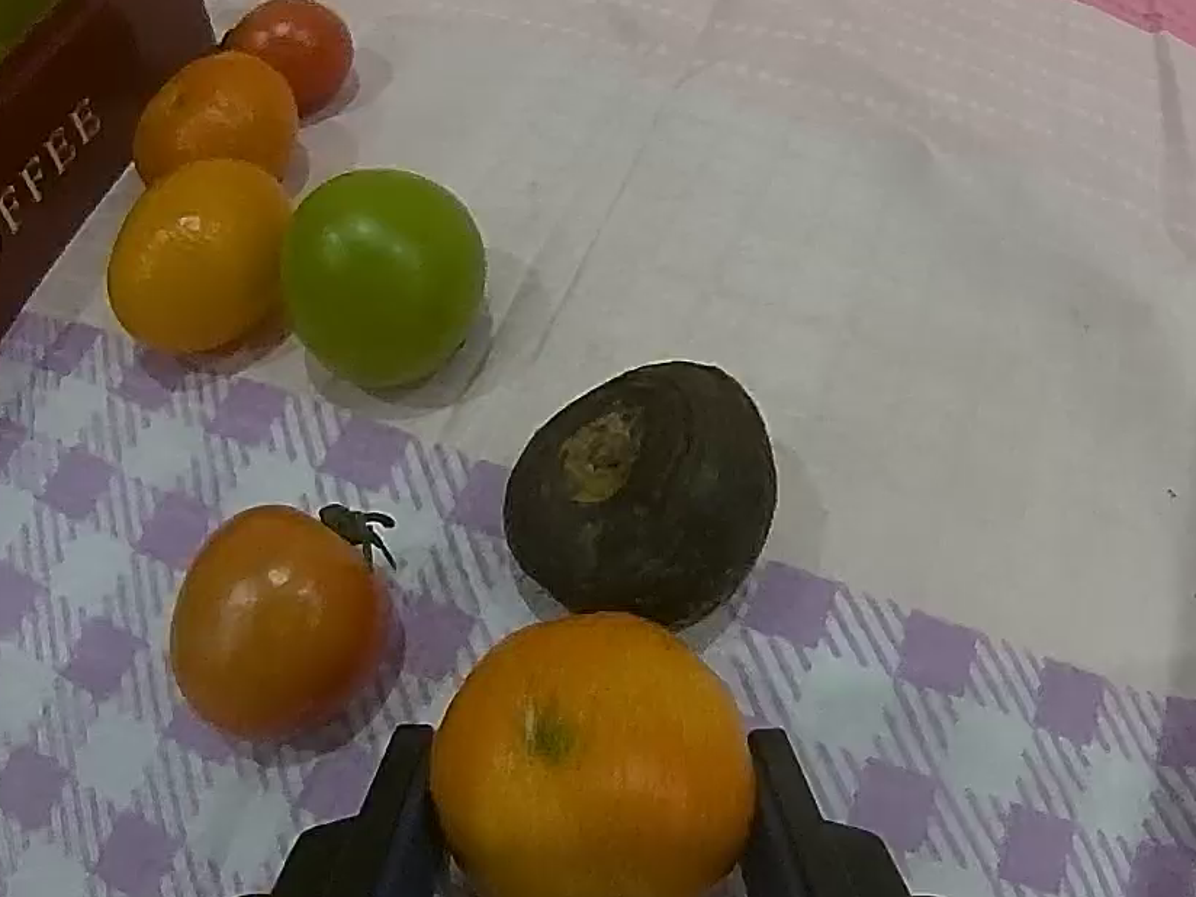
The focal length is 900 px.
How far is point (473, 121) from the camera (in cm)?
19.3
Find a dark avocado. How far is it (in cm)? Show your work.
Position in the image: (642, 501)
Opposite edges: (515, 467), (774, 509)
Apparent span = √((774 - 515)² + (509 - 467)²) = 262 px
Physical span ≈ 3.8 cm
Depth = focal length · physical span / apparent span = 900 · 3.8 / 262 = 13.1 cm
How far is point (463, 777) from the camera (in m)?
0.10
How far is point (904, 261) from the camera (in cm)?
17.3
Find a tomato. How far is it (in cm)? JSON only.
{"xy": [383, 259], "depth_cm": 13.5}
